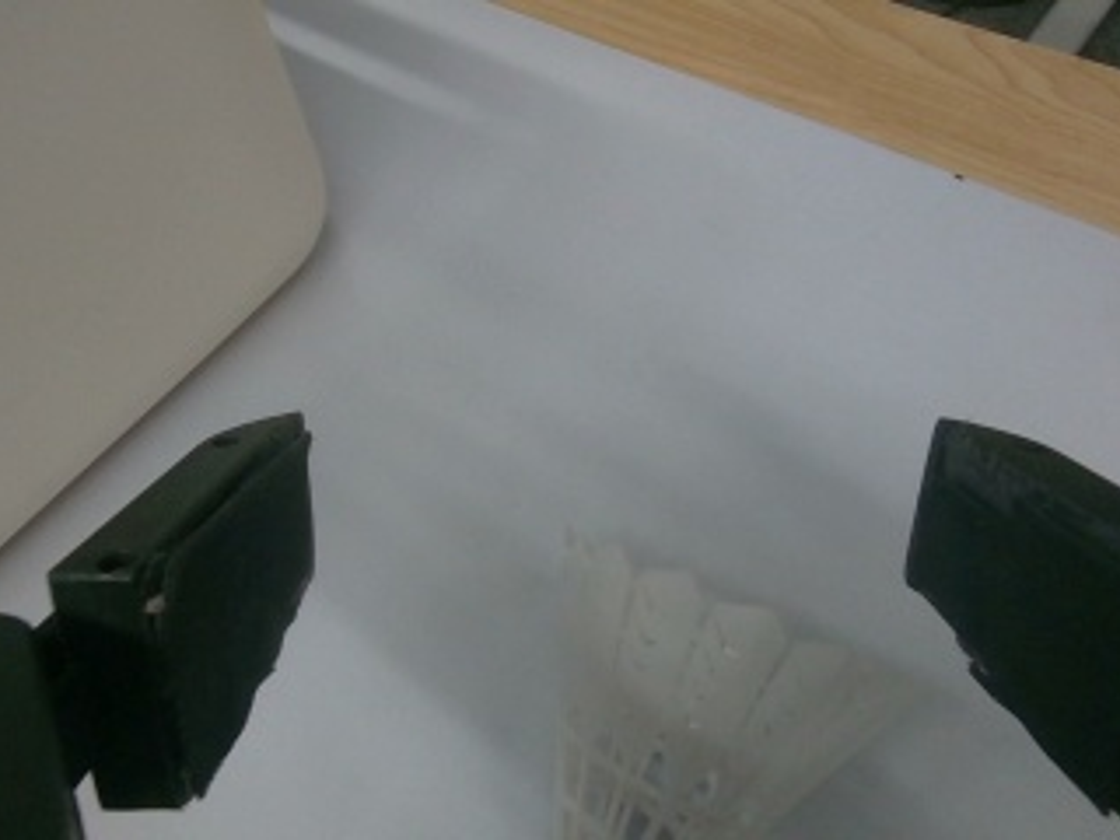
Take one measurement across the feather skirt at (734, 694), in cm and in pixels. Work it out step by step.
True span ≈ 7.0 cm
Edges: (567, 689), (910, 701)
Span in pixels = sqrt((910 - 567)^2 + (701 - 689)^2) = 343 px
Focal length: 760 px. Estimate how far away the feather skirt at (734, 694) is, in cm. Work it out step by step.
Depth = focal length * true span / span in pixels = 760 * 7.0 / 343 = 15.5 cm
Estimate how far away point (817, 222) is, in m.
0.215
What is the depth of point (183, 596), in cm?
6.5
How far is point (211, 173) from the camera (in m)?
0.171
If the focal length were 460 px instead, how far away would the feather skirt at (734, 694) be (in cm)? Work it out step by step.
Depth = focal length * true span / span in pixels = 460 * 7.0 / 343 = 9.4 cm
